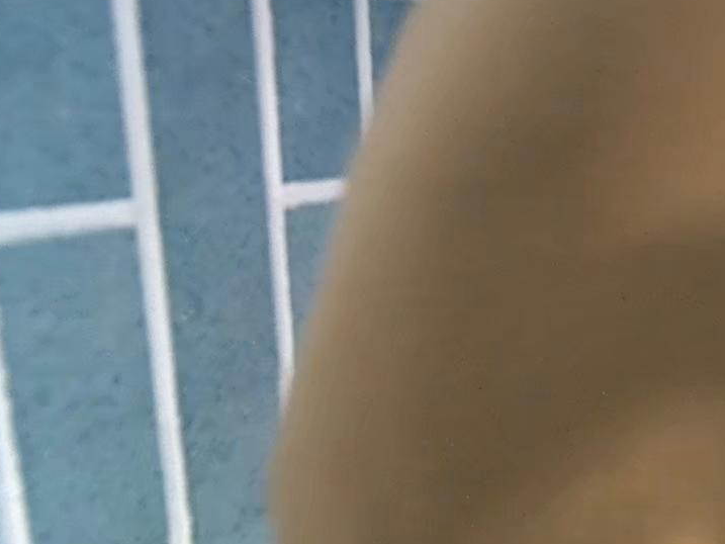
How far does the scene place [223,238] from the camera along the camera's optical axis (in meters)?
0.21

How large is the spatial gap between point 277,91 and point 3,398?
110mm

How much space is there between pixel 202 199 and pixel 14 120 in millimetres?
53

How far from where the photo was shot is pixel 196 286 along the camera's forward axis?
0.21 meters

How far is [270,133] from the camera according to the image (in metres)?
0.21

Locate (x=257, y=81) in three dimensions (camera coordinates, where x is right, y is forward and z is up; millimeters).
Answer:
(-32, 210, 55)

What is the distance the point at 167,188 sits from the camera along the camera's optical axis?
197 millimetres

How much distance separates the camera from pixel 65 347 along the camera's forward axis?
18.6 cm

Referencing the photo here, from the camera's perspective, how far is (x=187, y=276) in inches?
8.04

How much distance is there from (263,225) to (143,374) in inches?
2.13

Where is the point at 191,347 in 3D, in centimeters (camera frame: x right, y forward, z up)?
(-5.0, 20.8, -2.1)

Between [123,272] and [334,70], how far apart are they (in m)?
0.09

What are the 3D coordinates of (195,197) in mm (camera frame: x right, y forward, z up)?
(-48, 203, 20)

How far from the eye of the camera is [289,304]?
22.6 centimetres

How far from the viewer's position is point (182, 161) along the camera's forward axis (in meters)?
0.20

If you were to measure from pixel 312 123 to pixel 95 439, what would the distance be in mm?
109

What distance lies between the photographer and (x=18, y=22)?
0.544ft
